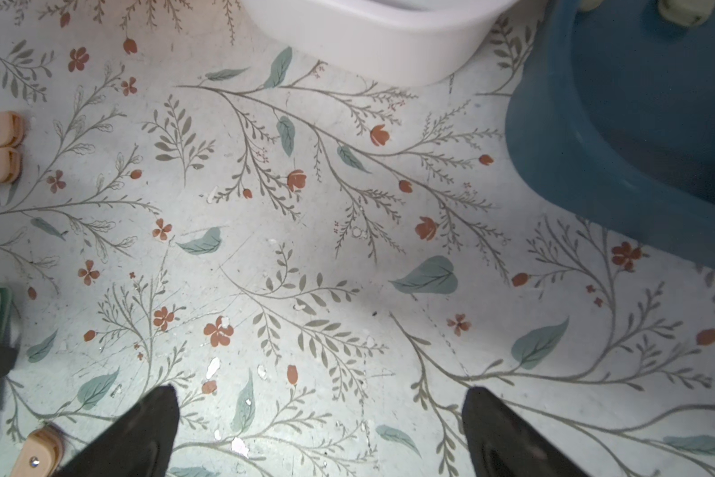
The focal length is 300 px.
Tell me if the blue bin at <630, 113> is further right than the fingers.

Yes

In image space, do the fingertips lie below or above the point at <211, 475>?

Above

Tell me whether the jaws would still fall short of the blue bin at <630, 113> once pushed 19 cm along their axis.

No

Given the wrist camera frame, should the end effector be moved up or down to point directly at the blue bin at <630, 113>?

Up

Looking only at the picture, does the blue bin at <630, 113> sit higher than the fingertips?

Yes

